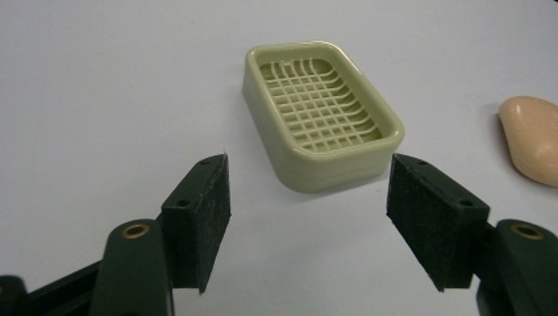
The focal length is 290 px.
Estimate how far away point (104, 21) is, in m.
0.279
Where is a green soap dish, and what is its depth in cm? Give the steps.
Pixel: (330, 127)
Edge pixels: (261, 134), (373, 87)
Apparent span = sqrt((373 - 261)^2 + (134 - 87)^2) = 121 px
Actual span: about 8.9 cm
Depth = focal length * actual span / apparent span = 290 * 8.9 / 121 = 21.3 cm
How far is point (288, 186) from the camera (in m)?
0.182
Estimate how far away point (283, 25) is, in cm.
31.6
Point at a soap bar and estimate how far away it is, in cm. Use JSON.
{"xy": [528, 113], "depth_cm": 22.7}
